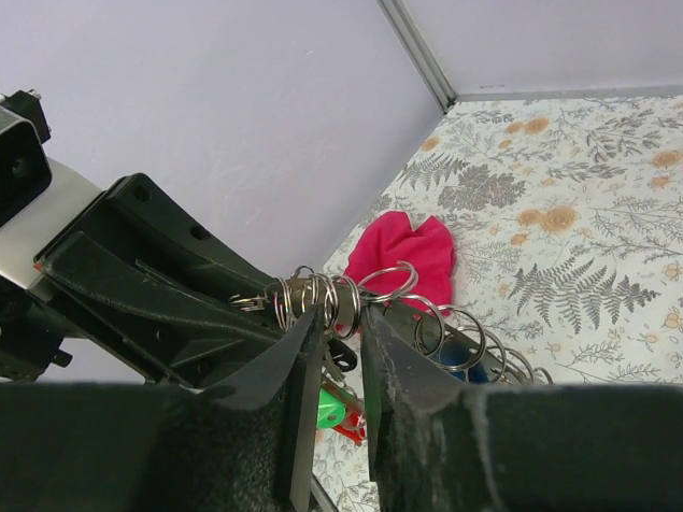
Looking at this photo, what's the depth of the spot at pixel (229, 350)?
20.3 cm
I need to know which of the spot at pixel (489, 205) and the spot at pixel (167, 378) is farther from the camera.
The spot at pixel (489, 205)
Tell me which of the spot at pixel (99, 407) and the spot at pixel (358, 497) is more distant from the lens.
The spot at pixel (358, 497)
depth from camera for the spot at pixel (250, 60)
72.5 cm
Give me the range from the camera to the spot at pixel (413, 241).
64.0 cm
